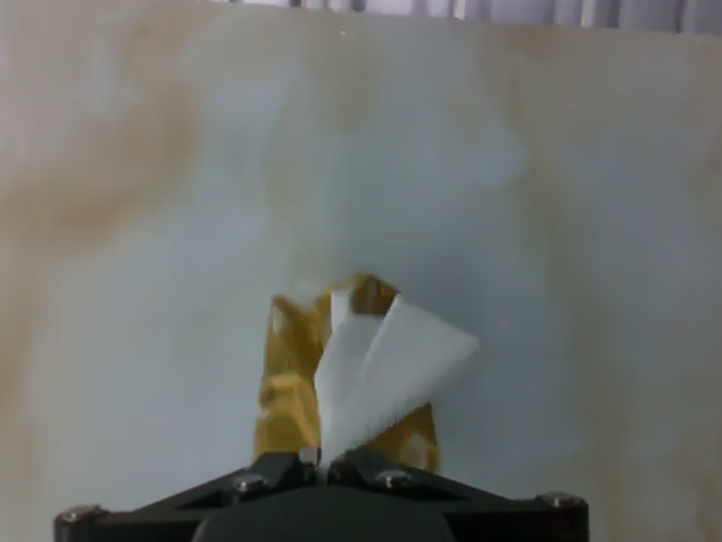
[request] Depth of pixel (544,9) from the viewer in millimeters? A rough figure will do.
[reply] 471 millimetres
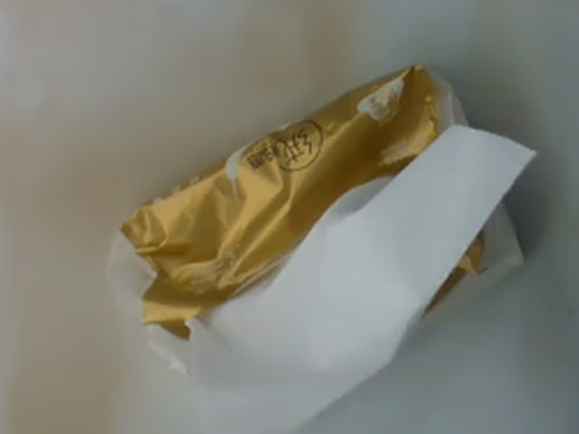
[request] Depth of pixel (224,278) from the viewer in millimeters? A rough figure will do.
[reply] 407 millimetres
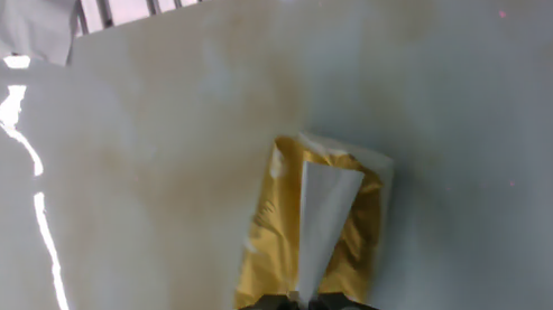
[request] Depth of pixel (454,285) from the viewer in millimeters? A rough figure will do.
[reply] 389 millimetres
